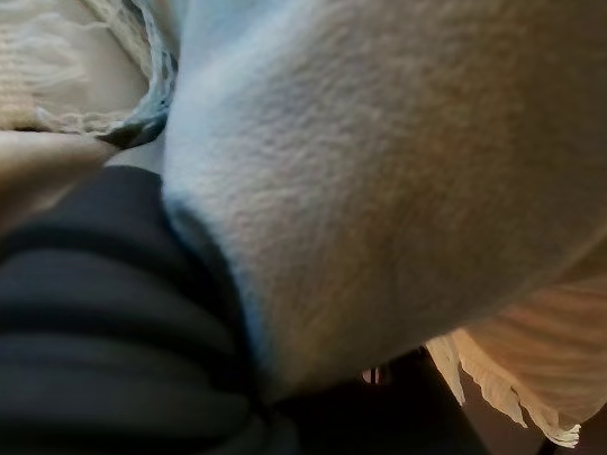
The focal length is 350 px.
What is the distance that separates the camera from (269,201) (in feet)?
0.187

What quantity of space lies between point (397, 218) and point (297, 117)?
24 mm

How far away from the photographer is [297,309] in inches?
2.45

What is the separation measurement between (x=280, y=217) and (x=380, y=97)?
0.079 ft

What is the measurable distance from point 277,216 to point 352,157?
0.015m

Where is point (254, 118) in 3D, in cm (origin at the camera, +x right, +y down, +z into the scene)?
(-0.8, -1.8, 5.6)

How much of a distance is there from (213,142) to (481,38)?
0.043 m

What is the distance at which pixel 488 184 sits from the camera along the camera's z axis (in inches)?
2.34

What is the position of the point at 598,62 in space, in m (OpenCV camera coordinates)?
(0.041, -0.023, 0.051)

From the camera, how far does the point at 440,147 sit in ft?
0.183

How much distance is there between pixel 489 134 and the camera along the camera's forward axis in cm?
5.5

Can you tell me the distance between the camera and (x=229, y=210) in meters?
0.058

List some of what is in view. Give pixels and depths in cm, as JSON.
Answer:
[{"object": "cushion", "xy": [401, 157], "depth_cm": 5.6}]

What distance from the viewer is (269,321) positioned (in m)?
0.062

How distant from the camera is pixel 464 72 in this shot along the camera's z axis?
51 mm
